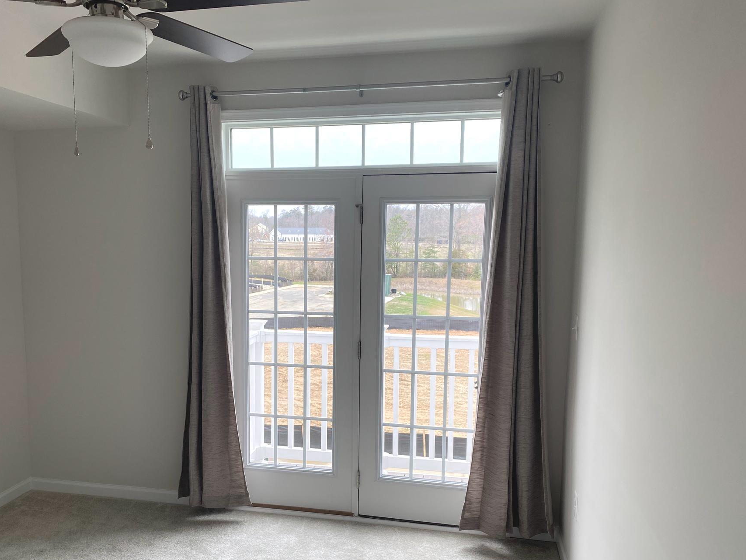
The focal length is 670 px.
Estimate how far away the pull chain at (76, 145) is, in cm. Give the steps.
Opposite edges: (73, 50), (76, 156)
Physical size ≈ 34.2 cm
Size in pixels = √((76 - 73)² + (156 - 50)²) = 106 px
Depth = focal length × physical size / size in pixels = 670 × 34.2 / 106 = 216.2 cm
